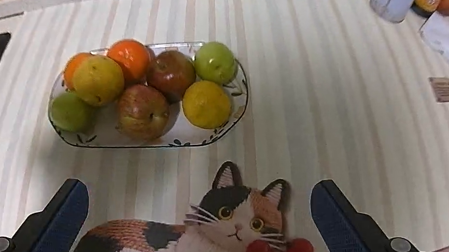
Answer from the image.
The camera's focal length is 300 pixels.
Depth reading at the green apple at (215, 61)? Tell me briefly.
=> 36.1 cm from the camera.
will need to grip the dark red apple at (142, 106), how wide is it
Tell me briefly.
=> Around 6.0 cm, I'd say.
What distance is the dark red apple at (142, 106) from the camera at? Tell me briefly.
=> Maybe 33.1 cm.
